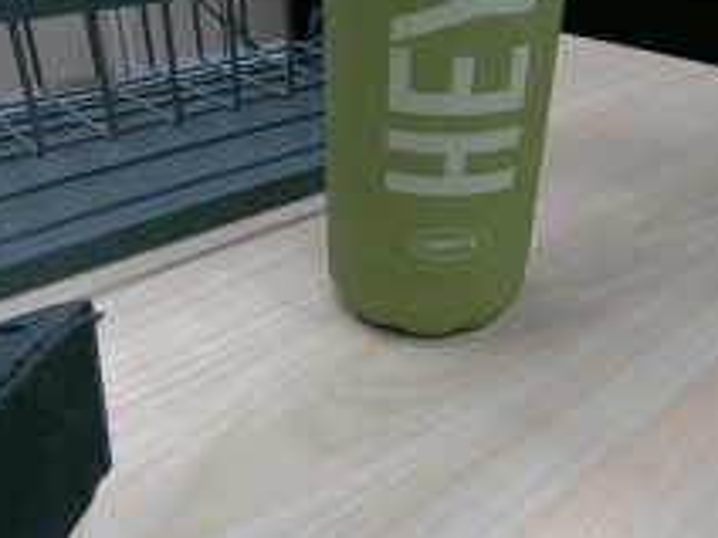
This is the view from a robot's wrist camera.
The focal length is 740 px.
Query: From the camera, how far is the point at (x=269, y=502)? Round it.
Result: Approximately 7 inches
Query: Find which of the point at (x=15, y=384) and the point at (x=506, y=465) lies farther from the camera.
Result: The point at (x=506, y=465)
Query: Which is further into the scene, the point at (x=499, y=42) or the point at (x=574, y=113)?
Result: The point at (x=574, y=113)
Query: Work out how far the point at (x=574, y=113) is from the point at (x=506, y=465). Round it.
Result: Approximately 12 inches
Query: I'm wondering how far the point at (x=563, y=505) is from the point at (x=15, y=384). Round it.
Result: Approximately 6 inches
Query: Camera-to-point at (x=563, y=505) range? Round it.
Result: Approximately 7 inches
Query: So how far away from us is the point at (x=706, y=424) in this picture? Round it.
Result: Approximately 8 inches
